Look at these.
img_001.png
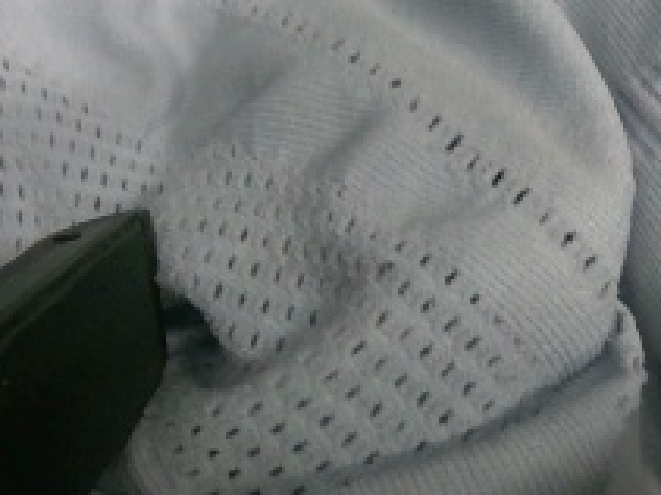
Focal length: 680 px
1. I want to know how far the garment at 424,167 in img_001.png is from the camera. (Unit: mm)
About 83 millimeters
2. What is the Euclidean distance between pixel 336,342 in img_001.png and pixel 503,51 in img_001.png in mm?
About 56 millimeters
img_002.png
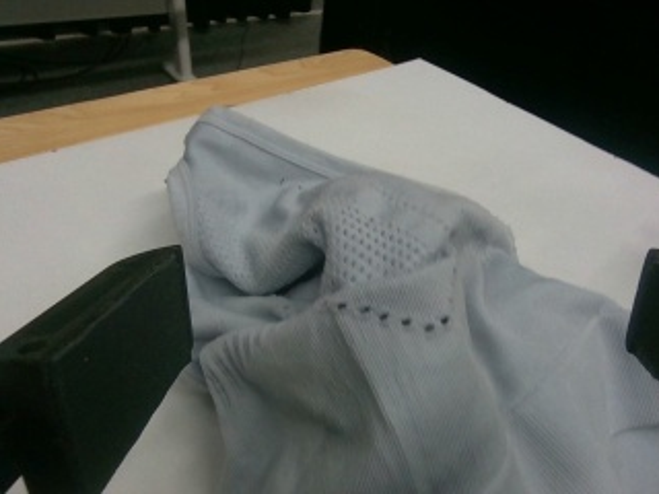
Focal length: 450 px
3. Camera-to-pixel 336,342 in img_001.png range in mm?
About 76 millimeters
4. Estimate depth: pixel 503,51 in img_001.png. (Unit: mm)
About 103 millimeters
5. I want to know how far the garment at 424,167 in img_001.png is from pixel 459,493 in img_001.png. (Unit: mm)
About 38 millimeters
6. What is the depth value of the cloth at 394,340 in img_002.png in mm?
About 123 millimeters
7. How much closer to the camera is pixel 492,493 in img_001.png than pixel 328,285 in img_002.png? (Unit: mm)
70 millimeters
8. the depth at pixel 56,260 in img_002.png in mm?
About 245 millimeters
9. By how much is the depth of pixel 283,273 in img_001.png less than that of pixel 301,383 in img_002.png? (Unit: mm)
49 millimeters
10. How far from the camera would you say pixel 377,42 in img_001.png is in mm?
About 99 millimeters
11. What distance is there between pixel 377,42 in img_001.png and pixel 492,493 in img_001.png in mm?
About 64 millimeters
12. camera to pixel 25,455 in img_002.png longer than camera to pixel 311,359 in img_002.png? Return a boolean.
False
